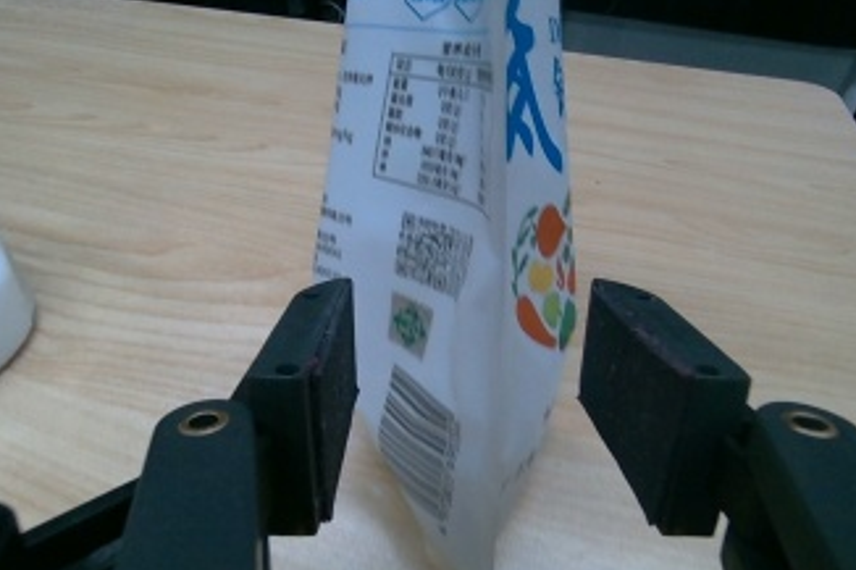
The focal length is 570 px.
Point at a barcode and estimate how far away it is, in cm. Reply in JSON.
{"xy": [434, 245], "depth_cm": 12.2}
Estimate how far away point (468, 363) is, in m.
0.118
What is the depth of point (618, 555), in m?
0.149
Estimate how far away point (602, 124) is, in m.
0.355
